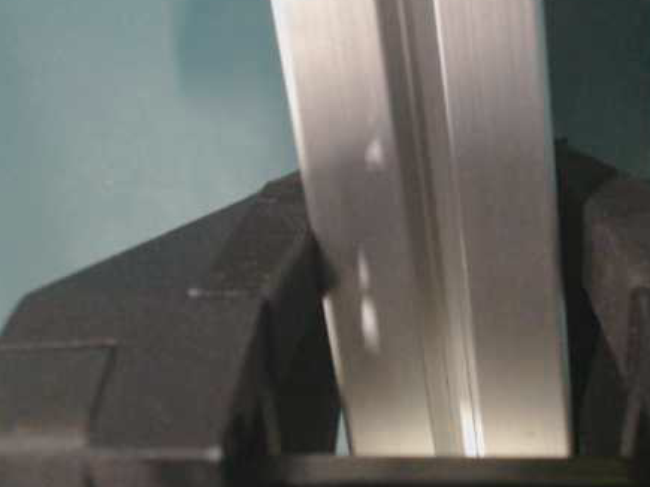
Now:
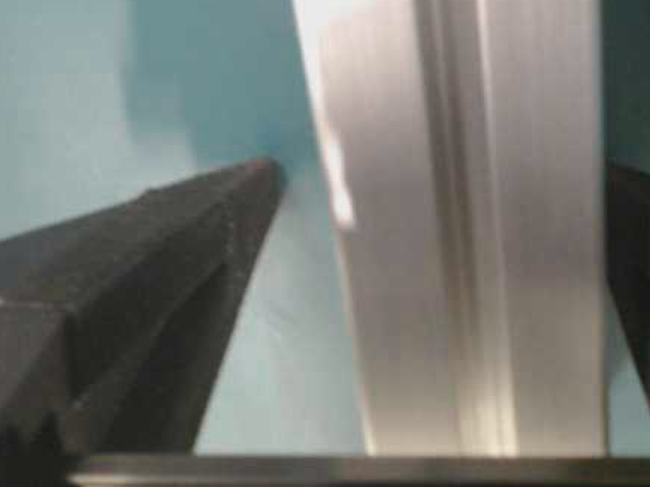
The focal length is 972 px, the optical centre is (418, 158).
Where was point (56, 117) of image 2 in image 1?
[75, 131]
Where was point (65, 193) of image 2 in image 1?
[82, 200]
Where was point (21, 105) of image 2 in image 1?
[45, 120]
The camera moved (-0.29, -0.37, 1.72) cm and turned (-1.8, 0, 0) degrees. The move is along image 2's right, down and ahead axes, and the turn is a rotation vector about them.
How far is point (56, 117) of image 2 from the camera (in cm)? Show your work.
Match in image 1: (75, 131)
Lens distortion: small
Without the rotation = (75, 131) rotated by (1.8, 0, 0) degrees = (75, 100)
Parallax in x = 75 - 56 = 19 px
Pixels from centre = 75 - 418 = -343 px
Depth = (focal length × move right - pixels from centre × move ahead) / parallax = (972 × (-0.29) - (-343) × 1.72) / 19 = (-281.88 - (-589.96)) / 19 = 308.08 / 19 = 16.2 cm
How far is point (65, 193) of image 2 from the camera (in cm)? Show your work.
Match in image 1: (82, 200)
Lens distortion: small
Without the rotation = (82, 200) rotated by (1.8, 0, 0) degrees = (82, 169)
Parallax in y = 169 - 193 = -24 px
Pixels from centre = 169 - 158 = 11 px
Depth = (focal length × move down - pixels from centre × move ahead) / parallax = (972 × (-0.37) - 11 × 1.72) / (-24) = (-359.64 - 18.92) / (-24) = -378.56 / (-24) = 15.8 cm
